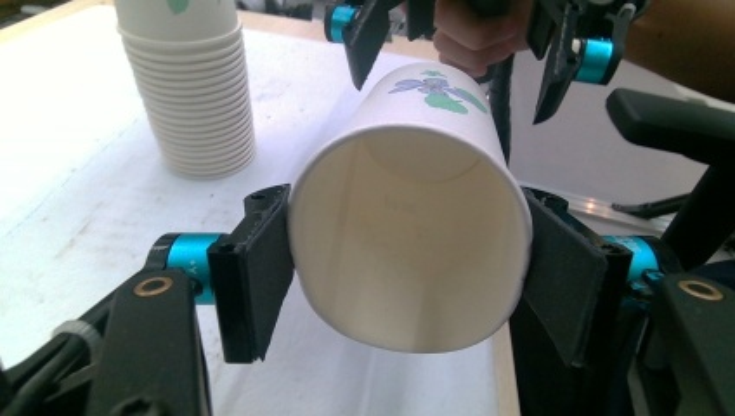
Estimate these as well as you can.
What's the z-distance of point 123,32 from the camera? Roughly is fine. The camera is 22 cm from point 123,32.
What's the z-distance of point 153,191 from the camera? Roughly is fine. The camera is 27 cm from point 153,191.
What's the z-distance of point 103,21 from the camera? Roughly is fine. The camera is 47 cm from point 103,21.
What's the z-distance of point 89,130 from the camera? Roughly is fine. The camera is 31 cm from point 89,130.
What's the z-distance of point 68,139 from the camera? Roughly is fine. The camera is 30 cm from point 68,139.
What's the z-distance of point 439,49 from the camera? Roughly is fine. The camera is 24 cm from point 439,49.
